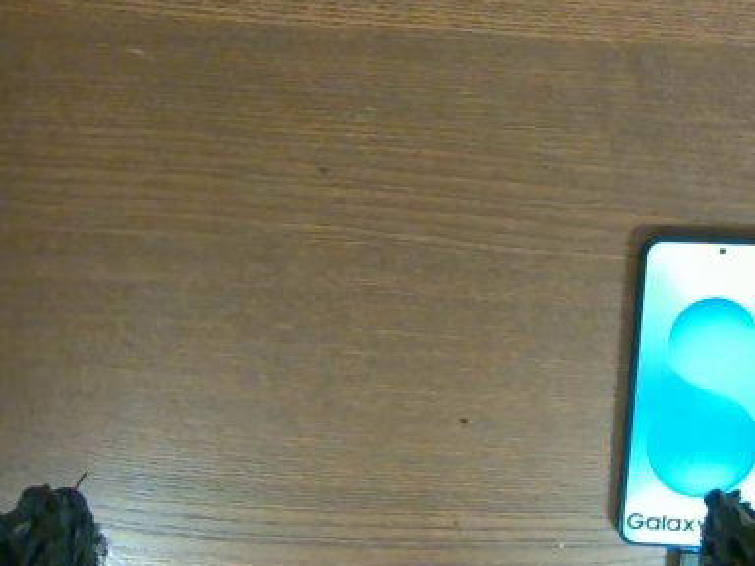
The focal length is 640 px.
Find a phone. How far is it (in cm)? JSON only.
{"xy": [716, 295], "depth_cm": 31.3}
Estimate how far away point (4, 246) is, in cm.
33.0
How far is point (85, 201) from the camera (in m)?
0.33
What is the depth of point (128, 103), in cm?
32.0
